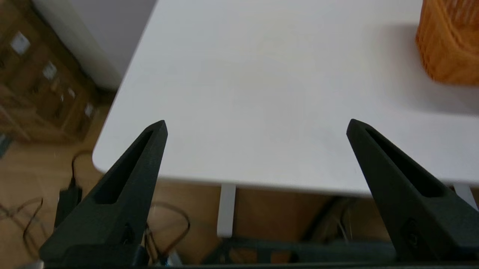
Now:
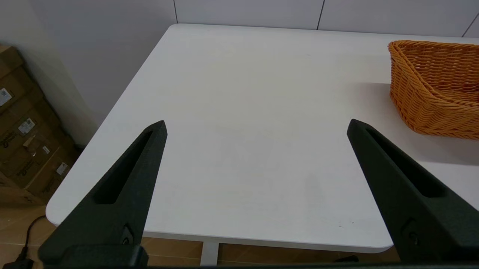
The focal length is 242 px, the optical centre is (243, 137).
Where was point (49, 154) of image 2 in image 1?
[75, 97]
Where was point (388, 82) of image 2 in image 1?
[416, 24]
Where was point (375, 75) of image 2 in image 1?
[405, 12]
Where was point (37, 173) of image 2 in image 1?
[69, 115]
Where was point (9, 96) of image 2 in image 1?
[28, 42]
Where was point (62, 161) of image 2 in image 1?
[87, 102]
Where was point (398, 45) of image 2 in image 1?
out of view
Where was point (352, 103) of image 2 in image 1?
[372, 49]
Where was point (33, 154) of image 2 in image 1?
[62, 98]
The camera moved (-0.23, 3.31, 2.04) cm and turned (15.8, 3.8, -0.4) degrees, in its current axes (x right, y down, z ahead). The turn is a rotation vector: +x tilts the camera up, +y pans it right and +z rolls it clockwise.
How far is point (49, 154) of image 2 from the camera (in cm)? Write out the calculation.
In image 1: (75, 97)
Lens distortion: small
Without the rotation = (75, 97) rotated by (-15.8, -3.8, 0.4) degrees = (52, 163)
Disparity in y = 163 - 154 = 9 px, too small to triangulate
Depth by eye ≈ 99.7 cm
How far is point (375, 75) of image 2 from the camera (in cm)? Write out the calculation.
In image 1: (405, 12)
Lens distortion: small
Without the rotation = (405, 12) rotated by (-15.8, -3.8, 0.4) degrees = (370, 92)
Disparity in y = 92 - 75 = 17 px
Pixels from centre = 92 - 137 = -45 px
Depth = (focal length · move down - pixels from centre · move ahead) / disparity = (242 · 3.31 - (-45) · 2.04) / 17 = (801.02 - (-91.8)) / 17 = 892.82 / 17 = 52.5 cm
